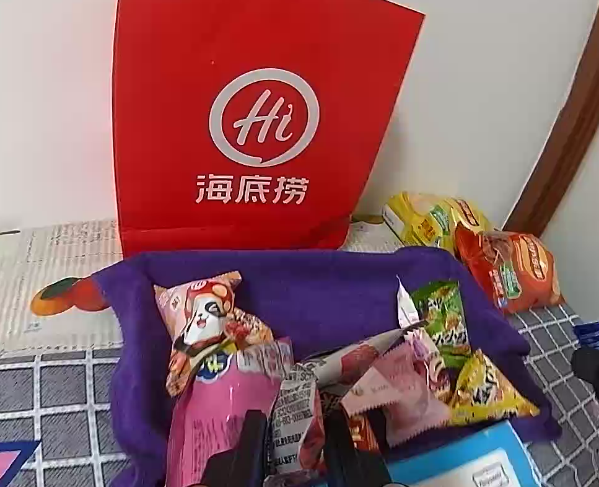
### how far away is the point at column 212, row 106 from the camera in this shot
Looks like 10.3 in.

### In this picture, how far from the camera is the point at column 100, row 65?
I'd say 11.9 in.

### What distance is the point at column 227, row 113 from the camera at?
Around 10.6 in.

### Now find how far the point at column 227, row 113 is from the point at column 100, row 65.
Approximately 6.3 in.

